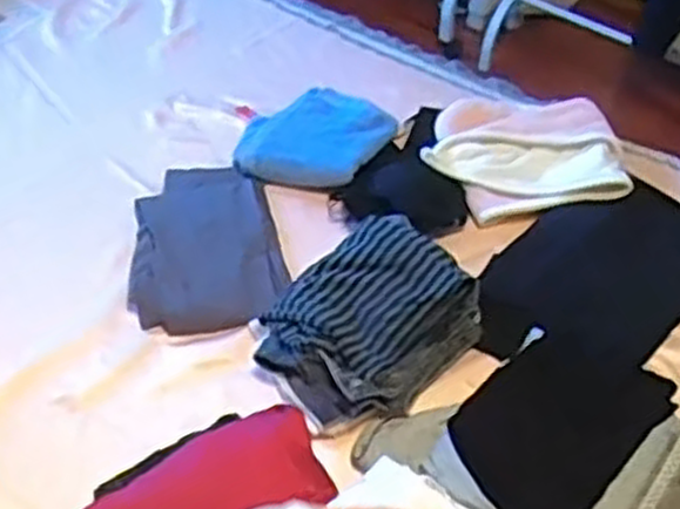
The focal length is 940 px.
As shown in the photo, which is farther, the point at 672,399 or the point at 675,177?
the point at 675,177

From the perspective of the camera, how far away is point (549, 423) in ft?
3.705

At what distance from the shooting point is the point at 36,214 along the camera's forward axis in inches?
52.90

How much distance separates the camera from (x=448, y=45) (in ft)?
7.420

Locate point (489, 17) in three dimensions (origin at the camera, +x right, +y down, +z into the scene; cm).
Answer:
(35.8, -57.1, 226.2)

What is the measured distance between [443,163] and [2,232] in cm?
63.5

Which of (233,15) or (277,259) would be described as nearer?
(277,259)

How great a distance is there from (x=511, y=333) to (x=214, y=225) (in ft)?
1.387

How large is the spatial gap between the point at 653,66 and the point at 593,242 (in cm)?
97.4

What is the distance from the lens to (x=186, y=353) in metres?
1.163

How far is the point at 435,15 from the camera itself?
2.292 m

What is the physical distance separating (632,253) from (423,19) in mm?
1275

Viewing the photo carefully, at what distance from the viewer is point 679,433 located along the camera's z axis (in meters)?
1.116

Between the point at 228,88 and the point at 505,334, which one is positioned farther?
the point at 228,88

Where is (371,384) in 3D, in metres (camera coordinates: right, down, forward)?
(0.036, 0.149, 1.081)

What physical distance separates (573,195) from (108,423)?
2.230ft

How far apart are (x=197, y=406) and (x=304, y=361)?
0.145m

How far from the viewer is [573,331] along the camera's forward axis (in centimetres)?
116.6

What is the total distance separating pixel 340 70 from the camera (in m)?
1.544

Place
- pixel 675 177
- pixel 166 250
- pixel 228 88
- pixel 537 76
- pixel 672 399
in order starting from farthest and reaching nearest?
1. pixel 537 76
2. pixel 228 88
3. pixel 675 177
4. pixel 166 250
5. pixel 672 399

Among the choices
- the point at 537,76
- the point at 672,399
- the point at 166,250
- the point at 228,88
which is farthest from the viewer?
the point at 537,76

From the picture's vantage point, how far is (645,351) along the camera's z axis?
1.169 m

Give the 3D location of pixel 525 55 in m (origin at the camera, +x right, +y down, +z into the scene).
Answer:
(0.445, -0.477, 2.258)
